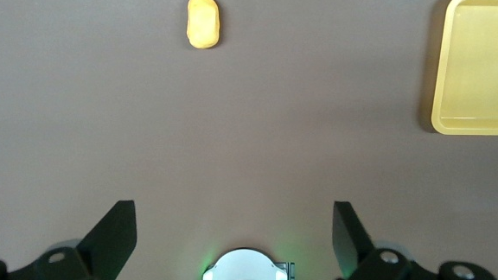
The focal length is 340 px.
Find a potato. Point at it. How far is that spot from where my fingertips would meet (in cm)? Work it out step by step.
Where the fingertips would meet: at (234, 223), depth ~ 16.4 cm
Potato: at (204, 22), depth ~ 57.6 cm
Forward = object depth - fingertip depth = 57.6 - 16.4 = 41.2 cm
Right of the fingertips ~ -7.8 cm
Down from the fingertips ~ -19.1 cm
Distance = sqrt(forward**2 + right**2 + down**2) = sqrt(41.2**2 + (-7.8)**2 + (-19.1)**2) = 46.1 cm
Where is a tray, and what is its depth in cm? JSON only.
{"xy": [487, 66], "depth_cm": 62.2}
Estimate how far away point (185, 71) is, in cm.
64.2
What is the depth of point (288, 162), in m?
0.676
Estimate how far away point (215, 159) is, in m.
0.680
